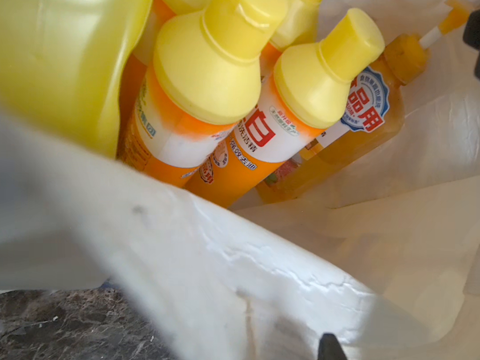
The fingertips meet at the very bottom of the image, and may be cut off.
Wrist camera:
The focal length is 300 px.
Prompt: Where does the big yellow bottle seen at (200, 89) lie vertically with respect to the gripper's line of approach, according to the wrist camera? Round it. Use a full sentence.
Response: To bring the jaws onto the big yellow bottle seen at (200, 89) vertically in the wrist view, the gripper should travel 6 centimetres up.

Prompt: How far does the arm still need to advance before the fingertips are even with the big yellow bottle seen at (200, 89)? Round it. Use a full sentence.
Response: Measured along the approach axis, the fingertips are short of the big yellow bottle seen at (200, 89) by 7 centimetres.

Prompt: How far sideways must you move the gripper to be aligned with the big yellow bottle seen at (200, 89)? Round it. Use a full sentence.
Response: The side offset from the fingertips to the big yellow bottle seen at (200, 89) works out to 3 centimetres left.

